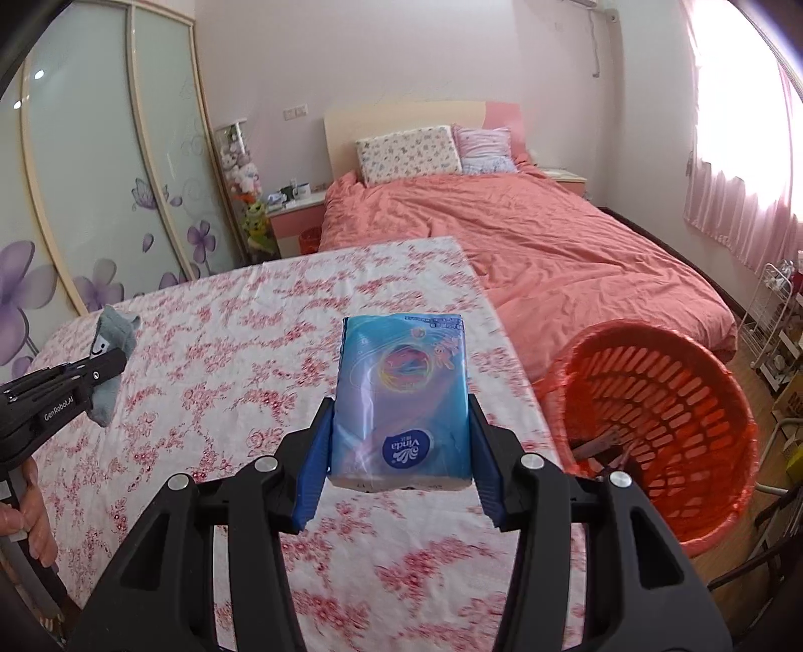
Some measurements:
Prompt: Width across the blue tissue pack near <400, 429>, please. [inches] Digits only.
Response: 1.8

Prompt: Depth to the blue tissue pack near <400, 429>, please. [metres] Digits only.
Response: 0.098

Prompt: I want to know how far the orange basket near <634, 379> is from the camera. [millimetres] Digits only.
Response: 319

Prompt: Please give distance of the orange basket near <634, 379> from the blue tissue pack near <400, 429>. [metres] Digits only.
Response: 0.380

